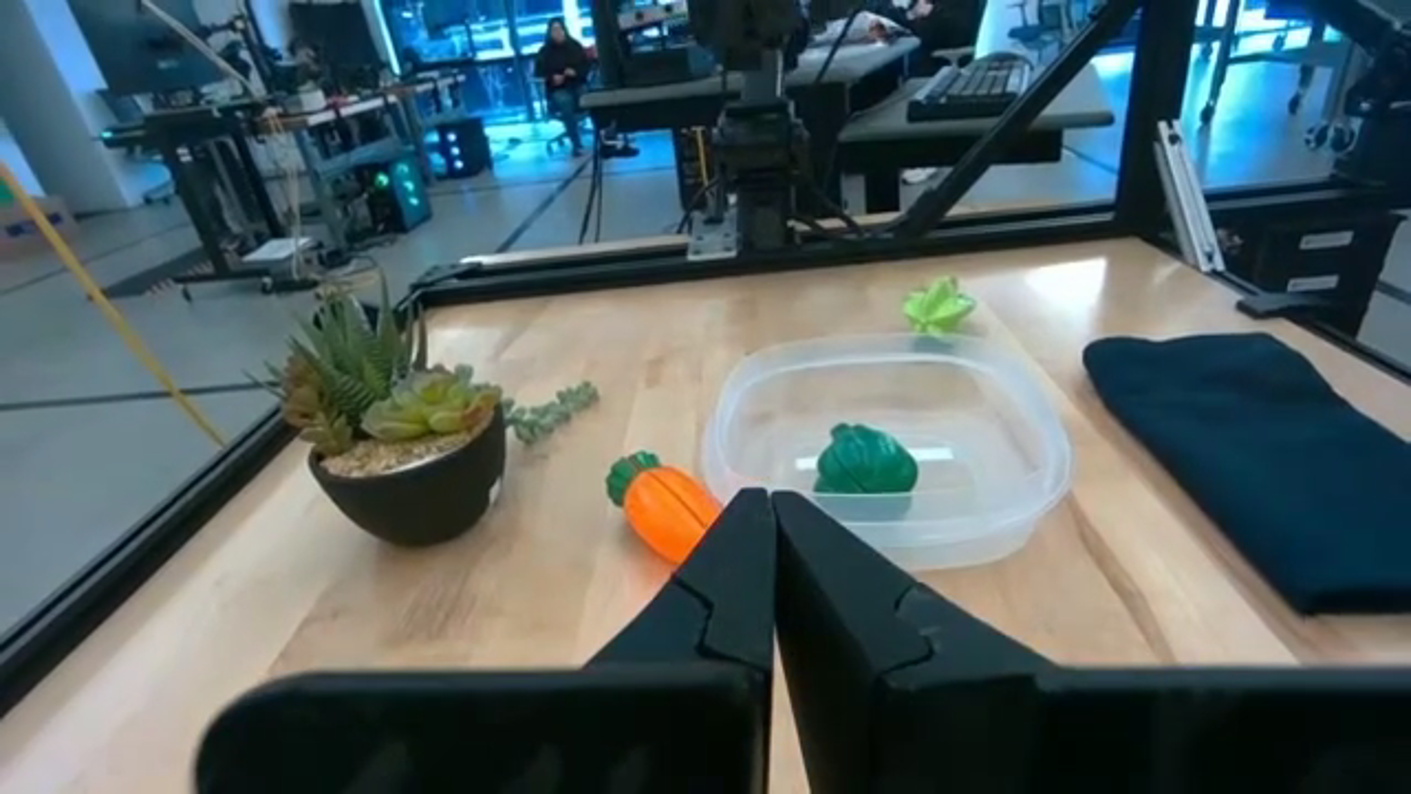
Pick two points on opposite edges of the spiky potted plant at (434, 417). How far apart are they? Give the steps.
True size: about 13.7 cm
Endpoints: (320, 307), (499, 480)
Size in pixels = sqrt((499 - 320)^2 + (480 - 307)^2) = 249 px
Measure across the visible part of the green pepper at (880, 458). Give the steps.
True size: about 4.4 cm
Endpoints: (819, 458), (913, 458)
Size in pixels = 913 - 819 = 94 px
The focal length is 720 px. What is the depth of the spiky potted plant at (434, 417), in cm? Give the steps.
Depth = focal length * true size / size in pixels = 720 * 13.7 / 249 = 39.6 cm
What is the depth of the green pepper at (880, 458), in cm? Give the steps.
Depth = focal length * true size / size in pixels = 720 * 4.4 / 94 = 33.7 cm
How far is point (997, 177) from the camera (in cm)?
95.3
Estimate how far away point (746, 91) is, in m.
0.678
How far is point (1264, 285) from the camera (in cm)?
71.2
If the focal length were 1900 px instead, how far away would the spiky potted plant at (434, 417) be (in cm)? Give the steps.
Depth = focal length * true size / size in pixels = 1900 * 13.7 / 249 = 104.5 cm
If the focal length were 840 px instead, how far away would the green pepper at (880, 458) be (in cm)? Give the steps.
Depth = focal length * true size / size in pixels = 840 * 4.4 / 94 = 39.3 cm
